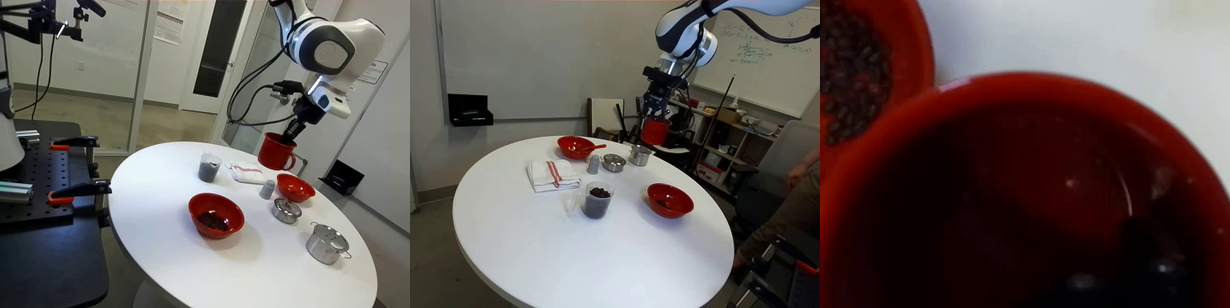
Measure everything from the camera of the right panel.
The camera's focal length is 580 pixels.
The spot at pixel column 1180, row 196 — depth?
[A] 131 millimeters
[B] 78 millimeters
A
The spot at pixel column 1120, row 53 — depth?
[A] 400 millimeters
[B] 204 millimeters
A
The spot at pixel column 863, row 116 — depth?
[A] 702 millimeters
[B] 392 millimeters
B
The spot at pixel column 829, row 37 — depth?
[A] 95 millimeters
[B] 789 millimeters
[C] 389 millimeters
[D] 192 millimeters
C
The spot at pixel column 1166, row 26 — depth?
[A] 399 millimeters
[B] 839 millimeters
A
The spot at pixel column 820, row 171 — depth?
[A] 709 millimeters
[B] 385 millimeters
B
